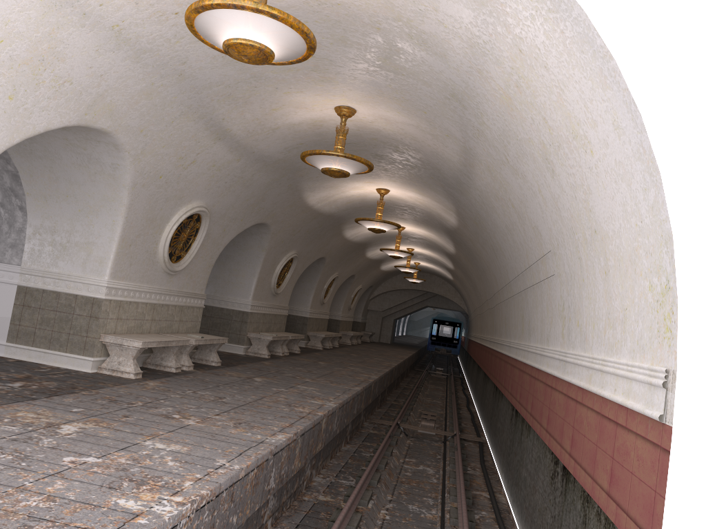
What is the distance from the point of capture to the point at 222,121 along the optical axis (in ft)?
26.5

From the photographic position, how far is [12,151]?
776cm

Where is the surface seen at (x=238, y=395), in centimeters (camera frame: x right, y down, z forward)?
(-149, 171, 794)

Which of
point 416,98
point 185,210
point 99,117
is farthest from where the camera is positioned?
point 185,210

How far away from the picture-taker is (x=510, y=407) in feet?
33.6

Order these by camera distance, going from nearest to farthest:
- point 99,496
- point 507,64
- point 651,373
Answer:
1. point 651,373
2. point 99,496
3. point 507,64

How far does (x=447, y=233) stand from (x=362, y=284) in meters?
12.5

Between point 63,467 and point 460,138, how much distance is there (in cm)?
543

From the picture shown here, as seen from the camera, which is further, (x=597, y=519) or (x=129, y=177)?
(x=129, y=177)

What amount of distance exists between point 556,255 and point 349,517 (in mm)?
3553

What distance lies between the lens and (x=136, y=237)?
335 inches

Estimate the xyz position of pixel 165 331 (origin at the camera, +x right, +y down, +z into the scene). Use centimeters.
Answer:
(-305, 110, 996)

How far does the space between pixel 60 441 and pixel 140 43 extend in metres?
3.70

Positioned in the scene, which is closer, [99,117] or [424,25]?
[424,25]

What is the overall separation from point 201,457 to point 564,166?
357 centimetres

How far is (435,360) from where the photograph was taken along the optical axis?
4342cm

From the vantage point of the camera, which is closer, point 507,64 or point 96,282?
point 507,64

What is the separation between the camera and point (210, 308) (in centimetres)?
1413

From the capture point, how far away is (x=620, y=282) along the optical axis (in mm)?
3867

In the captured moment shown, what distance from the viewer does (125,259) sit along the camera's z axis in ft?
27.6

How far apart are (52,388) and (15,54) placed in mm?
3398

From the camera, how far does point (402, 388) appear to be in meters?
21.4

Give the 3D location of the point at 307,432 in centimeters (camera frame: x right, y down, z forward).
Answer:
(-50, 185, 674)
